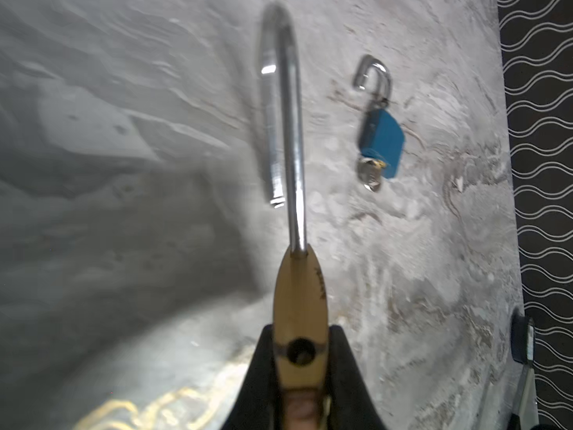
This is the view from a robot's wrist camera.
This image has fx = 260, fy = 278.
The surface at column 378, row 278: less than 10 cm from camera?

no

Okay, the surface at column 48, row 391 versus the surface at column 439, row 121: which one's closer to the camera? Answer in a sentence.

It looks like the surface at column 48, row 391 is nearer.

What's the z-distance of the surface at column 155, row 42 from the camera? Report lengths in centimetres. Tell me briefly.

Depth: 10.4 cm.

